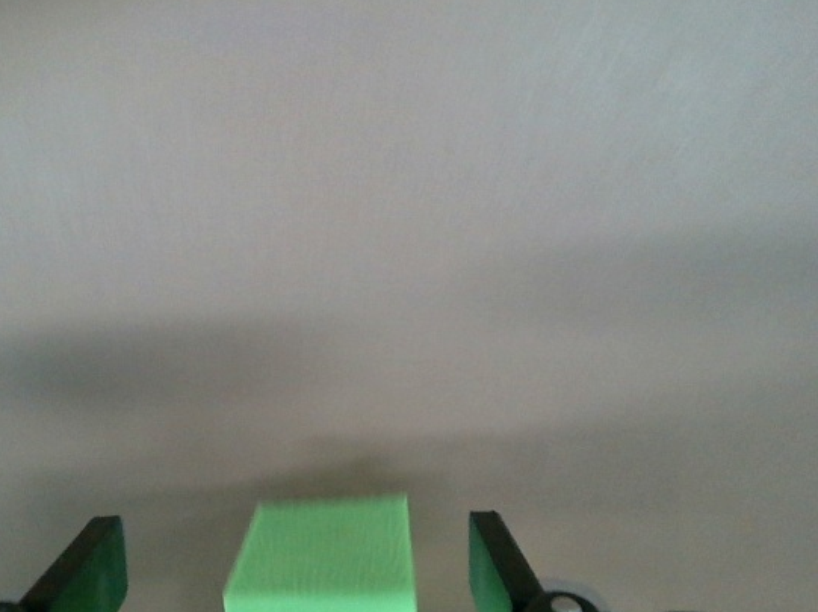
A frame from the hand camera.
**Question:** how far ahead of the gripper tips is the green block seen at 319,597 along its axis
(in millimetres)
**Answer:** About 6 millimetres

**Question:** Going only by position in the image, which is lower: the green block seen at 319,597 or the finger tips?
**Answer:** The green block seen at 319,597

